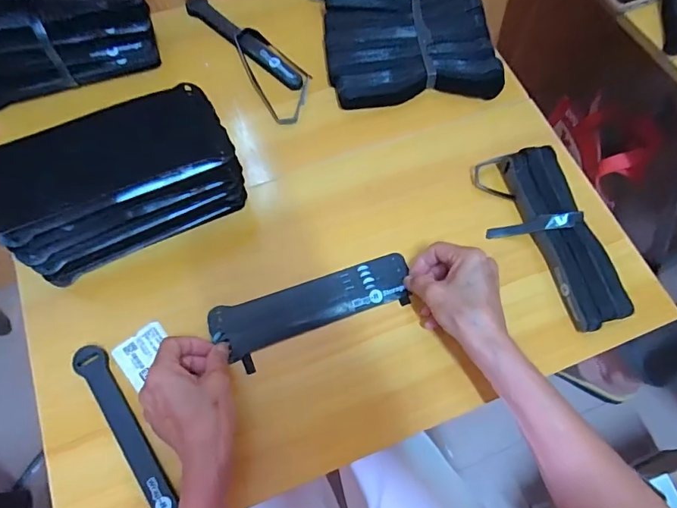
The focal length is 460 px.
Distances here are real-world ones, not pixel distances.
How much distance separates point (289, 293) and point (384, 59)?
307mm

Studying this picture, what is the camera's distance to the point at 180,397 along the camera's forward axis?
0.353 meters

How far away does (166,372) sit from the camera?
36.5cm

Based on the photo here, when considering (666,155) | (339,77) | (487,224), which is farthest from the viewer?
(666,155)

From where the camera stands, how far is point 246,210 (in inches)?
19.41

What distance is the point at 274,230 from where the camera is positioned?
1.595ft

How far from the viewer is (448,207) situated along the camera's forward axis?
0.499m

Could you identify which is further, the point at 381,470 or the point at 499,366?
the point at 381,470

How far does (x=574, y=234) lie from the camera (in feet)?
1.496

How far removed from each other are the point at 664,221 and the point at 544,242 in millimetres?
578

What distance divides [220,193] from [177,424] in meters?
0.223

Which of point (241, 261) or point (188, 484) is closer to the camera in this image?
point (188, 484)

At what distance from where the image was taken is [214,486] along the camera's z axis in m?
0.313

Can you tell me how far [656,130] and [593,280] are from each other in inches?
19.84

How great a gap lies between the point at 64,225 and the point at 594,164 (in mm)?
799

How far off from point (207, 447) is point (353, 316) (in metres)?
0.180

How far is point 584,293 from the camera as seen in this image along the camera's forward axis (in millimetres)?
432

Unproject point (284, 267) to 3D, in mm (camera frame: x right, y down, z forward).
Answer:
(-55, 15, 470)

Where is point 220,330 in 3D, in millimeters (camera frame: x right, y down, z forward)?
(-112, 74, 432)

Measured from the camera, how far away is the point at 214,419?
342 mm

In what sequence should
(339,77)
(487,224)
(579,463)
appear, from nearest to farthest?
(579,463)
(487,224)
(339,77)

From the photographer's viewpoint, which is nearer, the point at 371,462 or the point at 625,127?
the point at 371,462

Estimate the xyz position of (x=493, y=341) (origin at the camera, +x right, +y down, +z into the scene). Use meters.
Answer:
(0.123, 0.070, 0.356)
